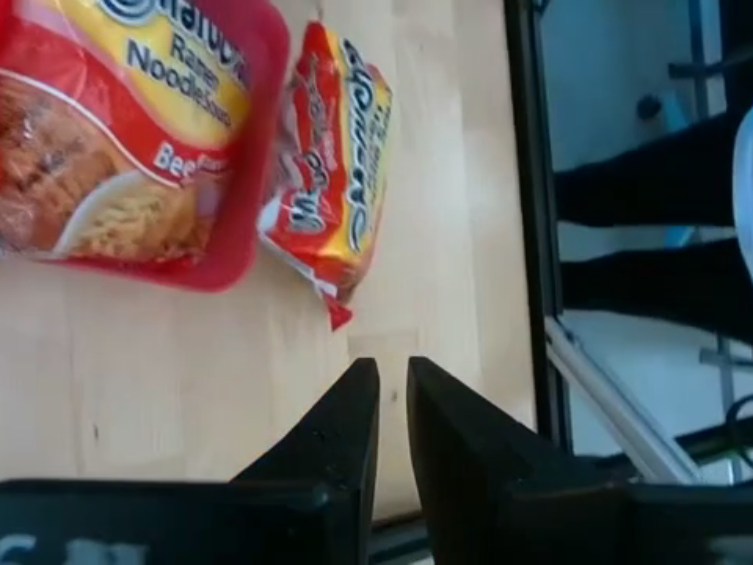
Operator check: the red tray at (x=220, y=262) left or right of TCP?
left
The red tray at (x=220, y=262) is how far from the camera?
0.205 m
